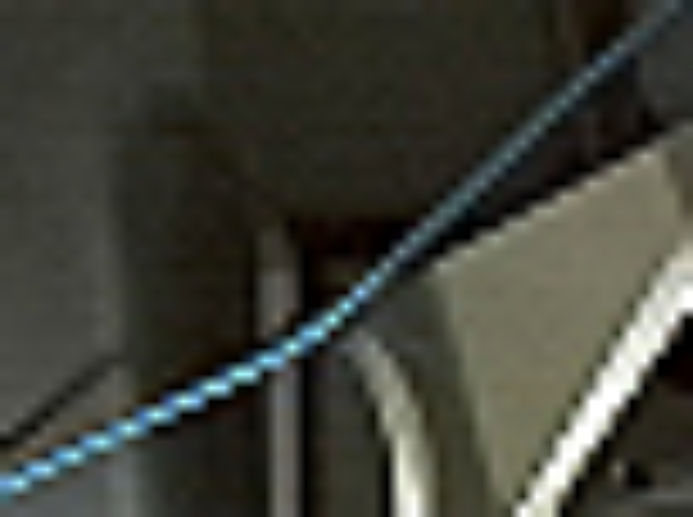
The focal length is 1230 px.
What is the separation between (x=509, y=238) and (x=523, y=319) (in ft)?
0.076

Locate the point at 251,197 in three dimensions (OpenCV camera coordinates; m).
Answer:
(-0.029, -0.018, 0.376)

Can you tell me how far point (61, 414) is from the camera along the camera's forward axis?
0.355 meters

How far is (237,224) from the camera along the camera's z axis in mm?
375

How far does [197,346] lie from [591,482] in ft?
0.393

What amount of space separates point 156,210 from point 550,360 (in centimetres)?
13.1

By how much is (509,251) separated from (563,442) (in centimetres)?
5.1

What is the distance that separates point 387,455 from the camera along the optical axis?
0.338 meters

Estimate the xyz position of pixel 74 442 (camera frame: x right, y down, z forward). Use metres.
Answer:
(-0.080, 0.054, 0.355)

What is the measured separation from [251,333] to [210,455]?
3.8 cm

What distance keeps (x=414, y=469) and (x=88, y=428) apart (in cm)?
9.8

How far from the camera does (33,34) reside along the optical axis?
364 mm

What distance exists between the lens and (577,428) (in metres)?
0.312

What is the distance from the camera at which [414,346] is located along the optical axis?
338 mm

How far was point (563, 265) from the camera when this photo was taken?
1.014 ft

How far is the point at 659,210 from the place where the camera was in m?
0.280

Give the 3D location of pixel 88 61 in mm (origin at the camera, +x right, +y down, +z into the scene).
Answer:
(-77, -59, 370)

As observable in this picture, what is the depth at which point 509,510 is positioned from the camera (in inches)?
12.70
